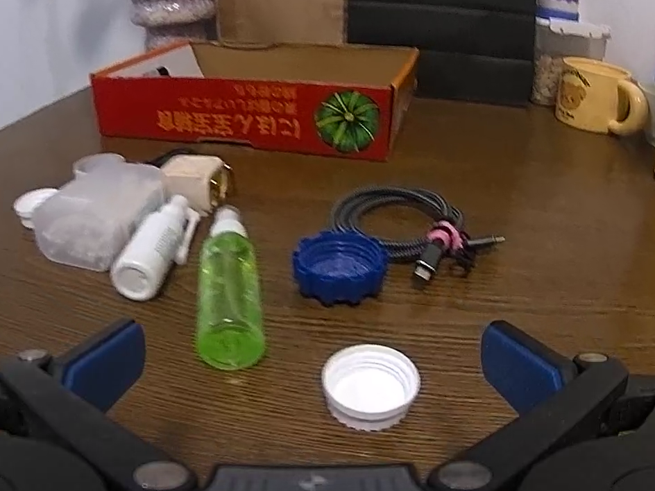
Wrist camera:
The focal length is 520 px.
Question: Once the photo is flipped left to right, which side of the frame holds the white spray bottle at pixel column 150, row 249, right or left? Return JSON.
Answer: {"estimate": "right"}

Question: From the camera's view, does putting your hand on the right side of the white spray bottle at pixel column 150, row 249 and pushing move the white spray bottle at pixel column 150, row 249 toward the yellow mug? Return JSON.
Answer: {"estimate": "no"}

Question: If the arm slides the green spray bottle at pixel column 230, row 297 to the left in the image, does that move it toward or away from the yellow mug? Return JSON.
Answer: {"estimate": "away from"}

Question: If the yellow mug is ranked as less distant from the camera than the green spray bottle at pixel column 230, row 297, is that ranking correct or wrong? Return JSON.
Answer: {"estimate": "wrong"}

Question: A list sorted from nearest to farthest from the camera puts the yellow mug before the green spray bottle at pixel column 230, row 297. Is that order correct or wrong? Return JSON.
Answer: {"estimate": "wrong"}

